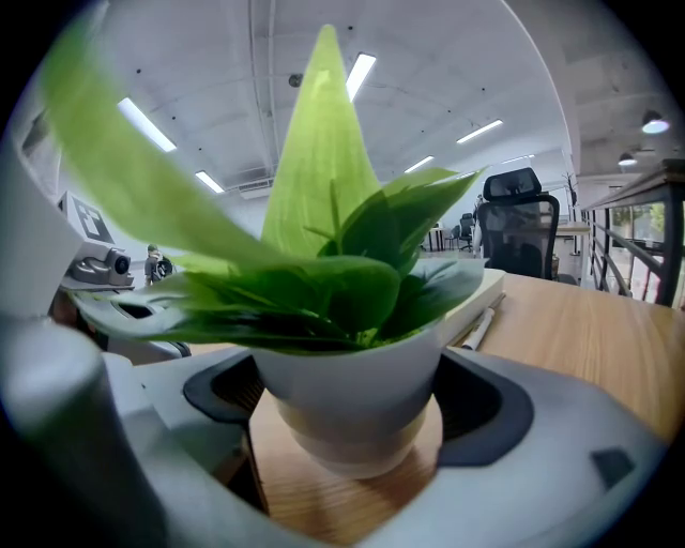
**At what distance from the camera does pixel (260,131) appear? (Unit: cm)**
228.5

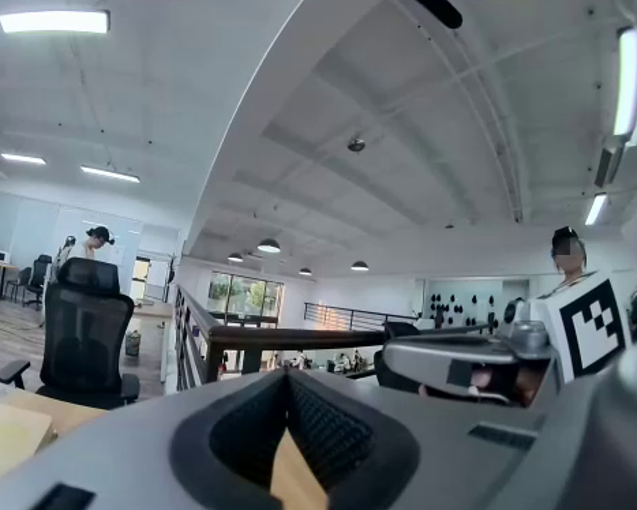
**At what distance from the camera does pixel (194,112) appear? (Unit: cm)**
240.6

